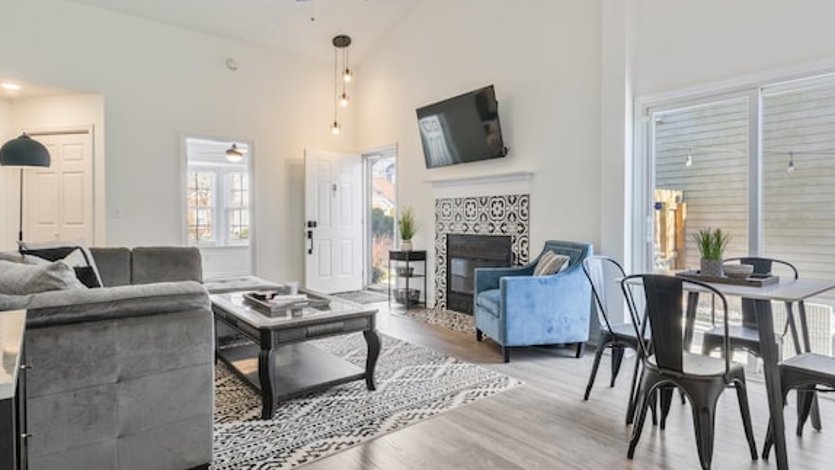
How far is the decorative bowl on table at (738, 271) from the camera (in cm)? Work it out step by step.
Edge pixels: (723, 269), (753, 271)
True span ≈ 15.6 cm
Span in the image = sqrt((753 - 723)^2 + (271 - 269)^2) = 30 px
Focal length ≈ 460 px
Depth = focal length * true span / span in the image = 460 * 15.6 / 30 = 239.2 cm
